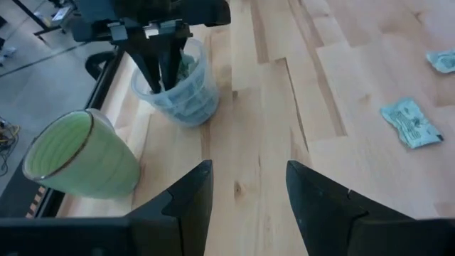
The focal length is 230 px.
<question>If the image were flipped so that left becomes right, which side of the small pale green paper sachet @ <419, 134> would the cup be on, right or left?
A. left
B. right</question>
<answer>B.</answer>
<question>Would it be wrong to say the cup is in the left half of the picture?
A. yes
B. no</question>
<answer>B.</answer>
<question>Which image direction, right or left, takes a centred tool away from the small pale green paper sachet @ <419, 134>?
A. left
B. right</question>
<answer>A.</answer>
